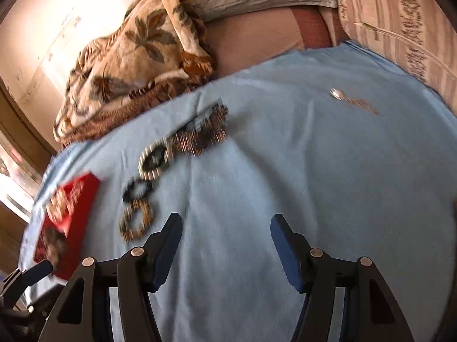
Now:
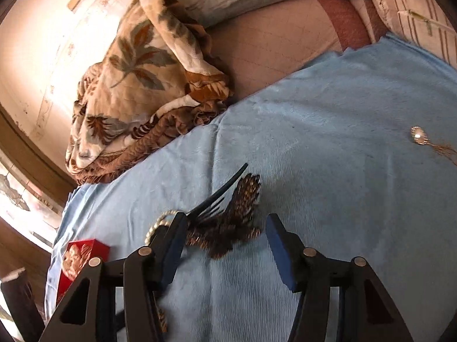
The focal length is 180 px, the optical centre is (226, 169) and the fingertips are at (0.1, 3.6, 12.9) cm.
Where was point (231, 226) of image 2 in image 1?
[209, 130]
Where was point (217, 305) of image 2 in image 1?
[195, 185]
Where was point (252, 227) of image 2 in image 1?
[222, 134]
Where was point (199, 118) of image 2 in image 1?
[187, 86]
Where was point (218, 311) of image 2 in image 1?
[196, 189]
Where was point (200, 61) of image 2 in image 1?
[196, 45]
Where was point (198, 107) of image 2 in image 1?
[187, 79]
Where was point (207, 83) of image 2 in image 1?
[197, 62]
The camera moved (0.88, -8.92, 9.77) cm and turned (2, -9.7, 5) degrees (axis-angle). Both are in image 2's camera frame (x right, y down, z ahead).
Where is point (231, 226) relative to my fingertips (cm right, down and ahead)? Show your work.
In image 1: (209, 130)
Lens distortion: small
Without the rotation = (209, 130) rotated by (-2, 9.7, -5) degrees = (236, 137)
Parallax in y = 137 - 226 = -89 px
Pixels from centre = 137 - 169 = -32 px
Depth = (focal length * move down - pixels from centre * move ahead) / parallax = (180 * (-8.92) - (-32) * 9.77) / (-89) = (-1605.6 - (-312.64)) / (-89) = -1292.96 / (-89) = 14.5 cm
Right of the camera ≈ 0.5 cm
Down from the camera ≈ 4.8 cm
From the fingertips = (right, down, depth) - fingertips = (0.5, 4.8, 14.5) - (0.1, 3.6, 12.9) = (0.4, 1.2, 1.6) cm
Would closing now pinch that exact spot? maybe
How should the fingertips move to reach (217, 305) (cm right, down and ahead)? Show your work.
In image 1: (195, 185)
Lens distortion: too large to triangulate
Depth ≈ 12.4 cm
Right of the camera ≈ -0.7 cm
Down from the camera ≈ 11.8 cm
From the fingertips = (right, down, depth) - fingertips = (-0.7, 11.8, 12.4) - (0.1, 3.6, 12.9) = (-0.8, 8.2, -0.5) cm
Would closing now pinch that exact spot? no
